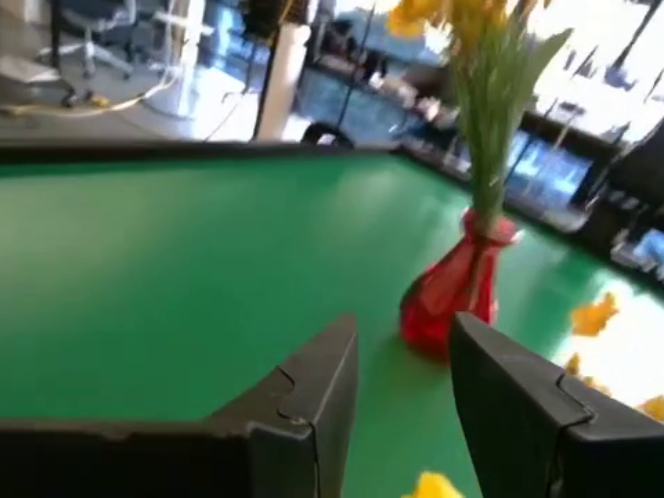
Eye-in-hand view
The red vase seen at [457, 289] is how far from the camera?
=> About 306 millimeters.
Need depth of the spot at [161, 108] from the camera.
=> 3239 millimeters from the camera.
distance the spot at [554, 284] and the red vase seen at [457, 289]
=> Around 282 millimeters, point to point.
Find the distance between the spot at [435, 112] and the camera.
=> That's 2128 millimeters.
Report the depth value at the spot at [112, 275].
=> It's about 294 millimeters away.
